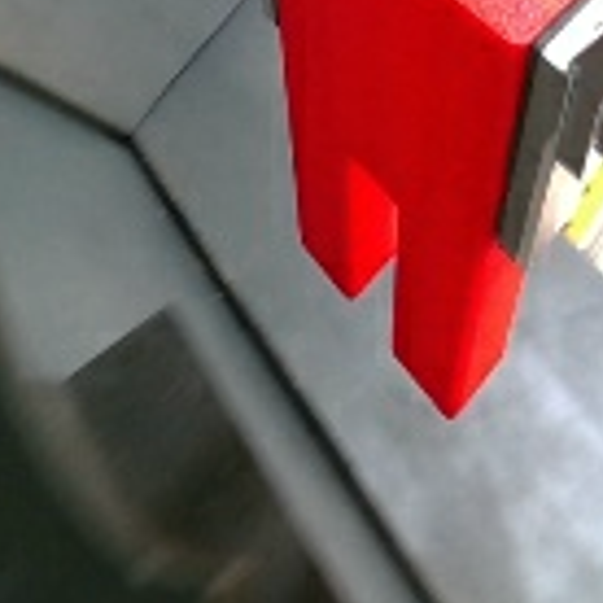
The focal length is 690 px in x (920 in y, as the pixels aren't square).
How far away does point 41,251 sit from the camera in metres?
0.299

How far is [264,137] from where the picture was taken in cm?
46.4

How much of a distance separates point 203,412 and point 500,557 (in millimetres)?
165

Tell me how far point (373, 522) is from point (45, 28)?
283 mm

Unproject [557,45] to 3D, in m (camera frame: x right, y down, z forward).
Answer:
(0.037, -0.028, 0.095)

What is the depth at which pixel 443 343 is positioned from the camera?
16.1cm

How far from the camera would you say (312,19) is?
0.137 metres

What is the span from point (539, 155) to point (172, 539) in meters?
0.144

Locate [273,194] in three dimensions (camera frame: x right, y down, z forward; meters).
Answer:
(-0.017, -0.051, 0.435)

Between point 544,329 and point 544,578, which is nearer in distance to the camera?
point 544,578

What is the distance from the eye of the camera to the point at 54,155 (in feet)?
1.243

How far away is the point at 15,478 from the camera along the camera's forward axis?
0.400 ft

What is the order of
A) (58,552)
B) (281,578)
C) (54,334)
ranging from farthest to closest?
(54,334) > (281,578) > (58,552)

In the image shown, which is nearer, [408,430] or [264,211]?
[408,430]

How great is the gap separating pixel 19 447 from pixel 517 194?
91 millimetres

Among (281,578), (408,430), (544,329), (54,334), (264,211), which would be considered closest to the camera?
(281,578)

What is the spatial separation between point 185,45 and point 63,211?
0.196m

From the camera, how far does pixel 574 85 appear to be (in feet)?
0.320

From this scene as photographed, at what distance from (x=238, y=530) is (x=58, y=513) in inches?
3.87

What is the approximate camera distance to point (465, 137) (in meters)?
0.117

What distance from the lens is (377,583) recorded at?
0.304m

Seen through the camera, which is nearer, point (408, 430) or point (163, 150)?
point (408, 430)

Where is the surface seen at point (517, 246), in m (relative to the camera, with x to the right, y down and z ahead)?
(0.039, -0.007, 0.122)
